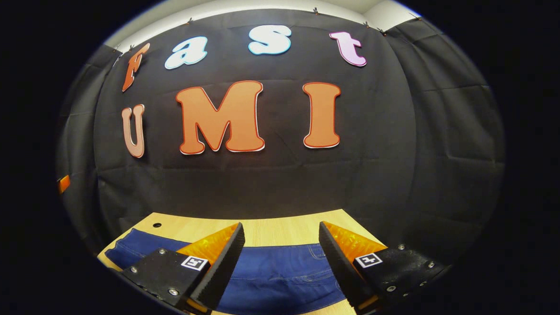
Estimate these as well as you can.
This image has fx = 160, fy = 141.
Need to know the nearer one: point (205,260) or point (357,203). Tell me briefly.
point (205,260)
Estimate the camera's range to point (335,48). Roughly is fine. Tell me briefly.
Roughly 487 mm from the viewpoint.
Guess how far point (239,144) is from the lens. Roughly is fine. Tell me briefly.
481 mm, roughly.
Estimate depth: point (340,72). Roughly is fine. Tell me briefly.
Estimated at 499 mm.
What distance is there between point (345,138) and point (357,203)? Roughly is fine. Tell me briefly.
approx 351 mm
